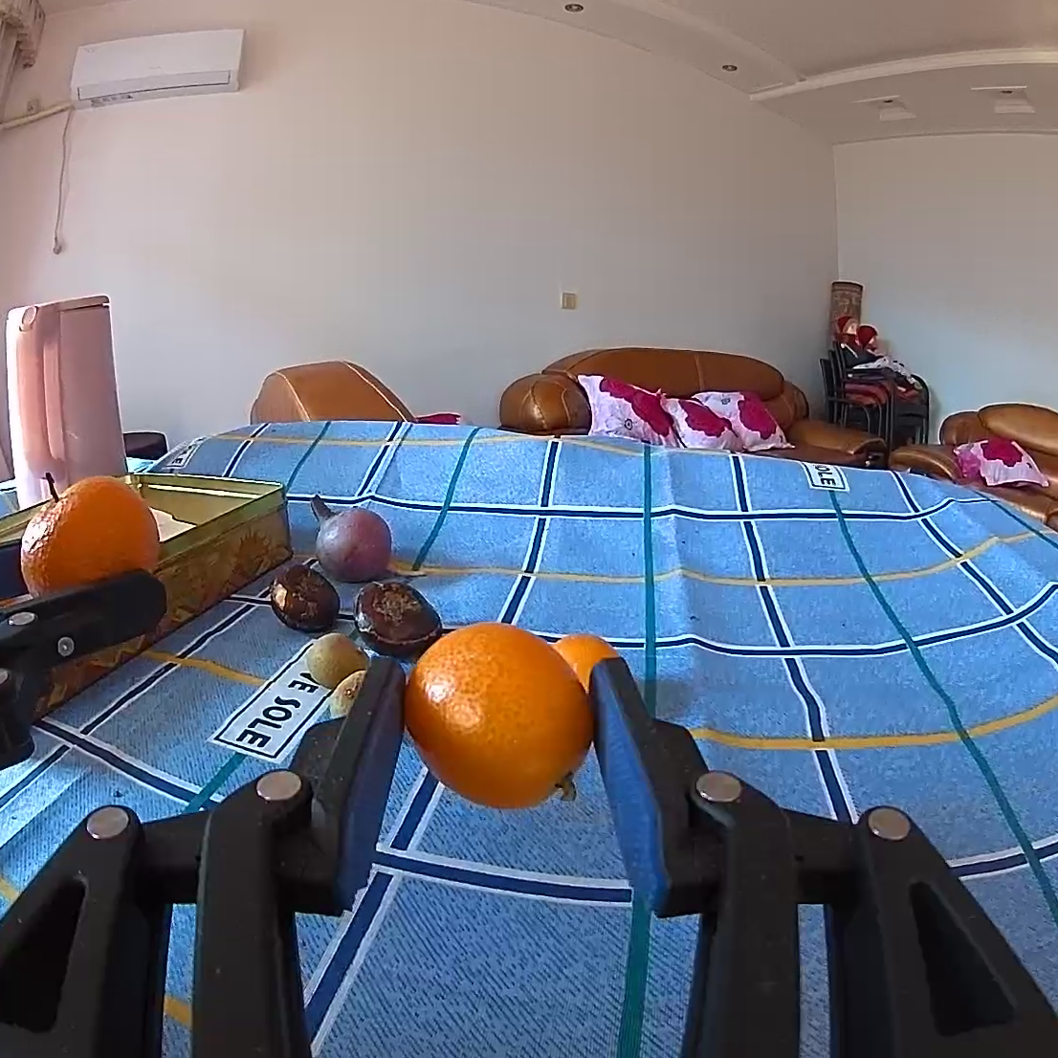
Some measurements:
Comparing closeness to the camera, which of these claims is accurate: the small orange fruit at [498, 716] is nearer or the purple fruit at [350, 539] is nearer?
The small orange fruit is nearer.
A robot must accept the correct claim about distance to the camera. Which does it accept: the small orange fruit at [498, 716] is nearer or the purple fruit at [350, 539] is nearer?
The small orange fruit is nearer.
